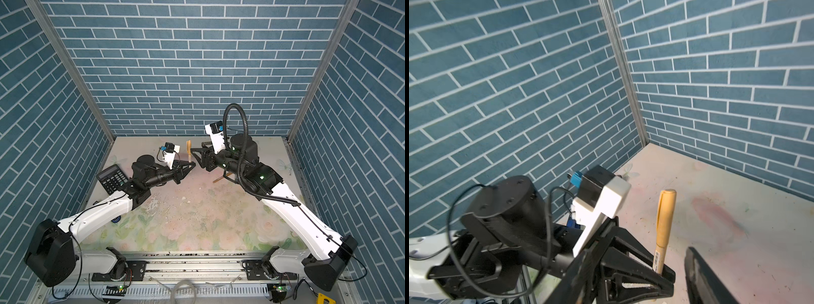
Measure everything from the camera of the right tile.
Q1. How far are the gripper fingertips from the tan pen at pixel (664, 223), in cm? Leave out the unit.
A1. 7.1

